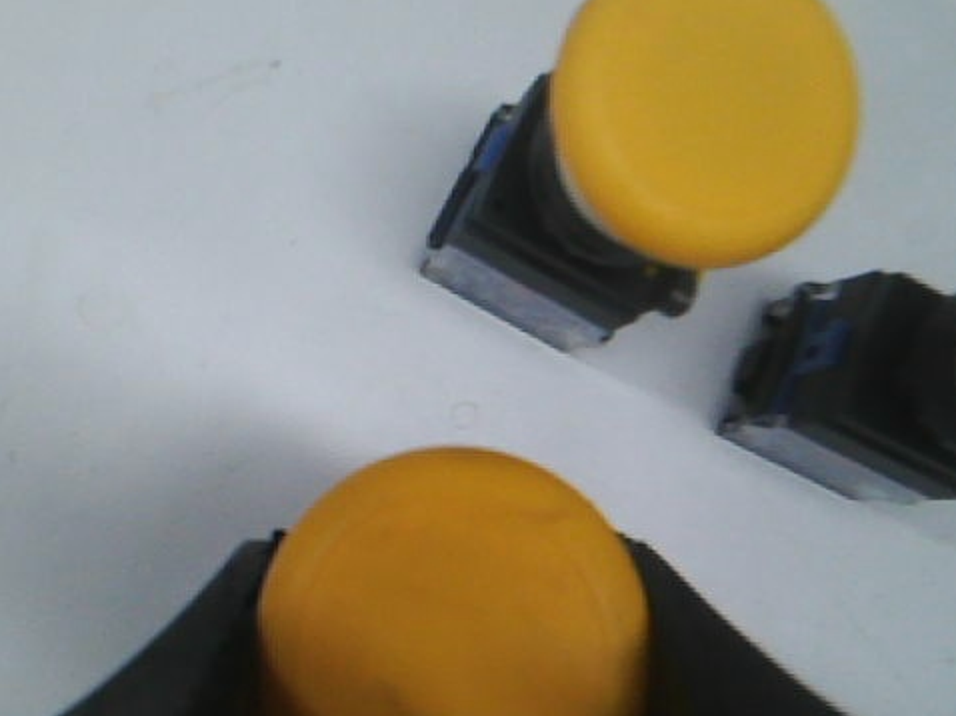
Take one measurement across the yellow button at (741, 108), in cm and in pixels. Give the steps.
Real size ~ 3.7 cm
Edge pixels: (551, 108), (857, 108)
Size in pixels = 857 - 551 = 306 px
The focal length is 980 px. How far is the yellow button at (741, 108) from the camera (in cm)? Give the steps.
Depth = focal length * real size / size in pixels = 980 * 3.7 / 306 = 11.8 cm
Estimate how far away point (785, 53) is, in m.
0.12
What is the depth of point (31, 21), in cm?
17.5
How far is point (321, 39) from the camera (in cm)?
18.6
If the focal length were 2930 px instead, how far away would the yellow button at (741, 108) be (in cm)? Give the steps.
Depth = focal length * real size / size in pixels = 2930 * 3.7 / 306 = 35.4 cm
